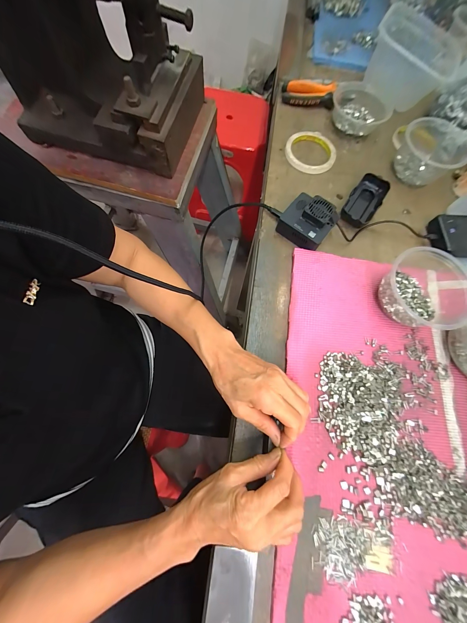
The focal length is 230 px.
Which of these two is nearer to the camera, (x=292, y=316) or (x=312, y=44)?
(x=292, y=316)

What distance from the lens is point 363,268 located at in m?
0.374

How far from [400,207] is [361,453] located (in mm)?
421

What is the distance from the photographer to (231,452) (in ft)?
0.975

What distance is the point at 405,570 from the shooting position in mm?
264

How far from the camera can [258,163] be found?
2.634 feet

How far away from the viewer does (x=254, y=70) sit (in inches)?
44.26

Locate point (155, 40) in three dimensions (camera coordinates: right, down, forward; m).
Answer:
(-0.115, -0.402, 0.344)

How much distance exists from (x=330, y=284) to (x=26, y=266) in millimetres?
366

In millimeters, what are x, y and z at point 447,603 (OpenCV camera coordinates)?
(234, 319, 253)

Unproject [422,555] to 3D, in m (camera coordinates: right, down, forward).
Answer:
(0.218, 0.282, 0.268)

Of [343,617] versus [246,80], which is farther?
[246,80]

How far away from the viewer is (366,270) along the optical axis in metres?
0.372

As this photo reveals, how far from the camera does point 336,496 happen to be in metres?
0.280

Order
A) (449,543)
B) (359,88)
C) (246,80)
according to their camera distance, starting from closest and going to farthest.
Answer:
1. (449,543)
2. (359,88)
3. (246,80)

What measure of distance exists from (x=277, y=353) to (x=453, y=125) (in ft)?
1.877

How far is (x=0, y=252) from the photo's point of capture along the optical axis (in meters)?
0.166

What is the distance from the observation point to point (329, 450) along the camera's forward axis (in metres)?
0.294

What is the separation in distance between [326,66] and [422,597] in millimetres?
907

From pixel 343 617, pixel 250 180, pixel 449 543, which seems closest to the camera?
pixel 343 617

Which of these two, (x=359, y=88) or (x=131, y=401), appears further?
(x=359, y=88)

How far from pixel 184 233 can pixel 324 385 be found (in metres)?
0.437

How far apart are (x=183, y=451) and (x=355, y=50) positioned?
1297 mm
